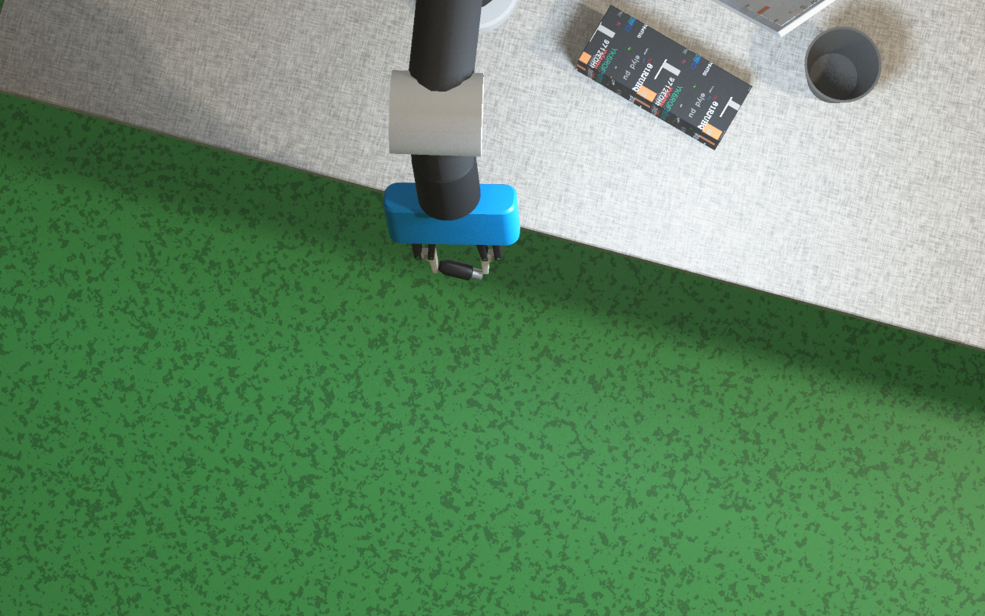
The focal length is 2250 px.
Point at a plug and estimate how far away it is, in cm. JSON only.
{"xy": [459, 269], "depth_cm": 251.6}
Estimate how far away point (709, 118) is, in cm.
258.9
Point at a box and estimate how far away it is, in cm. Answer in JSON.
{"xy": [662, 77], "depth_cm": 259.3}
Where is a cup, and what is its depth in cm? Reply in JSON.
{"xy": [842, 65], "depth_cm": 265.6}
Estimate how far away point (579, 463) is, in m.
3.506
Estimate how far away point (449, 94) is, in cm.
225.4
